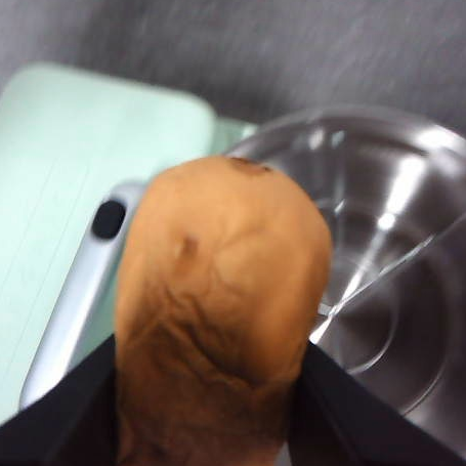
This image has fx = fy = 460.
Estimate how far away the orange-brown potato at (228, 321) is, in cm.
9.7
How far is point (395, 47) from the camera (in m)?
0.331
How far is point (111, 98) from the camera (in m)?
0.285
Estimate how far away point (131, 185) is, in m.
0.231
